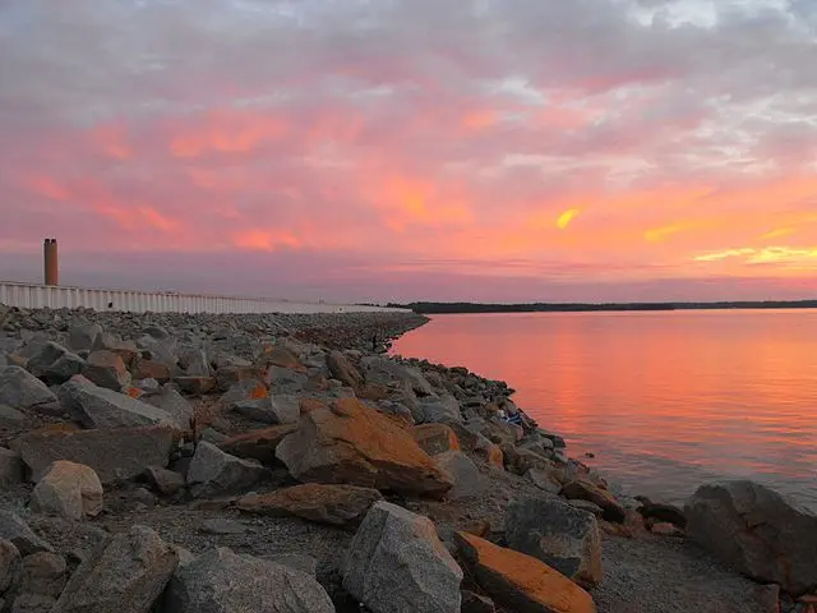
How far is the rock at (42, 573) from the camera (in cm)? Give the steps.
Endpoints: (19, 572), (67, 572)
Physical span ≈ 20.5 cm
Span in pixels = 67 - 19 = 48 px
Focal length ≈ 770 px
Depth = focal length · physical span / span in pixels = 770 · 20.5 / 48 = 328.9 cm
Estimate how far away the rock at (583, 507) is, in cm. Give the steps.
Endpoints: (567, 500), (602, 514)
Physical span ≈ 30.3 cm
Span in pixels = √((602 - 567)² + (514 - 500)²) = 38 px
Depth = focal length · physical span / span in pixels = 770 · 30.3 / 38 = 614.0 cm
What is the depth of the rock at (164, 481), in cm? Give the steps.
Endpoints: (144, 473), (183, 488)
Physical span ≈ 27.9 cm
Span in pixels = √((183 - 144)² + (488 - 473)²) = 42 px
Depth = focal length · physical span / span in pixels = 770 · 27.9 / 42 = 511.5 cm
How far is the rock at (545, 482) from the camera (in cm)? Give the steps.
Endpoints: (527, 470), (559, 492)
Physical span ≈ 35.3 cm
Span in pixels = √((559 - 527)² + (492 - 470)²) = 39 px
Depth = focal length · physical span / span in pixels = 770 · 35.3 / 39 = 696.9 cm
